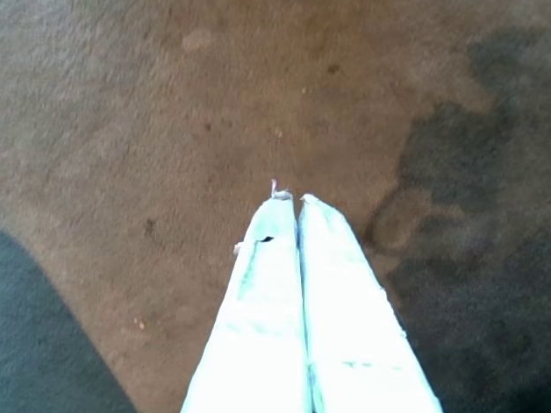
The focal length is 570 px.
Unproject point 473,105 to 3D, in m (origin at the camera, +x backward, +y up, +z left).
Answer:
(-0.523, 0.089, -0.175)

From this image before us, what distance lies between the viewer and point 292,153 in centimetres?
52.2

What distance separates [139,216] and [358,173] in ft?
0.674

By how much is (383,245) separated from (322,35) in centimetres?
19.7

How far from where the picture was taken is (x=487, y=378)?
1.801ft

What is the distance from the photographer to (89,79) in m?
0.511

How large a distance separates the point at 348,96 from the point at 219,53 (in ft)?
0.396

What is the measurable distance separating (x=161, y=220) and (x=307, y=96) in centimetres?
17.5

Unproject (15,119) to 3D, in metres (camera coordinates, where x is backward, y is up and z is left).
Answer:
(-0.514, 0.080, 0.240)

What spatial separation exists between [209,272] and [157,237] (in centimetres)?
5.9

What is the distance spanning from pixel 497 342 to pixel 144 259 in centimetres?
34.4

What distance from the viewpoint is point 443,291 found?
0.540 m

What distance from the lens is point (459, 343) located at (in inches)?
21.45

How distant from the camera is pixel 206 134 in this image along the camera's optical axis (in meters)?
0.519

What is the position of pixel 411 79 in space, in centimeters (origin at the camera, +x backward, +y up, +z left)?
(-51.9, 11.2, -12.0)

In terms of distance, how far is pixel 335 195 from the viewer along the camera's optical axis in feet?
1.727

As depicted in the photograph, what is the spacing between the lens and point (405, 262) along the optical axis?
536 millimetres

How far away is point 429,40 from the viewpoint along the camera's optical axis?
51.6cm
